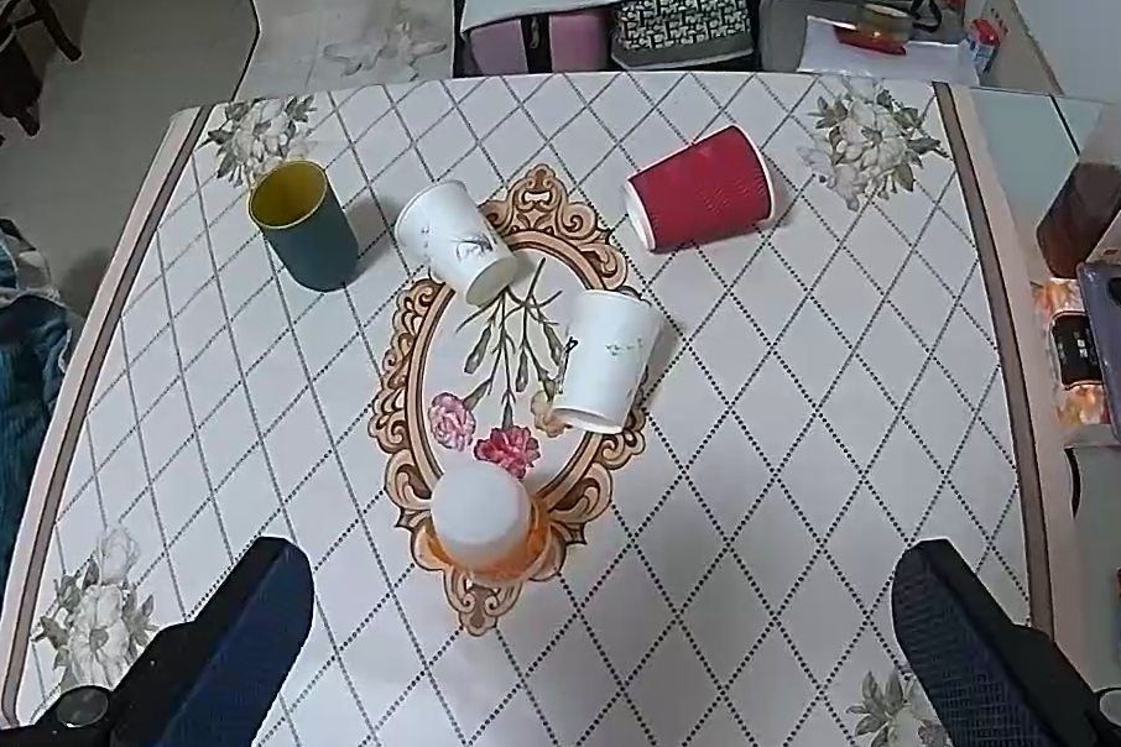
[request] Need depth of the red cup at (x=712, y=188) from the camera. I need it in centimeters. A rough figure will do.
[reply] 65 cm.
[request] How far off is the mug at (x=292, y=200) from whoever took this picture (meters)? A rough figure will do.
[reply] 0.66 m.
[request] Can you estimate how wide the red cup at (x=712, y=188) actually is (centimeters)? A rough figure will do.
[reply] 9 cm.
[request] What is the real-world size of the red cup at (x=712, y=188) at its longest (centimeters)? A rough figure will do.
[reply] 13 cm.
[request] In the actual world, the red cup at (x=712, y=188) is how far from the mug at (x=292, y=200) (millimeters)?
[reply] 382 mm.
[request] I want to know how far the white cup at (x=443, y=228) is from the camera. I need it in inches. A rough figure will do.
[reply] 26 in.
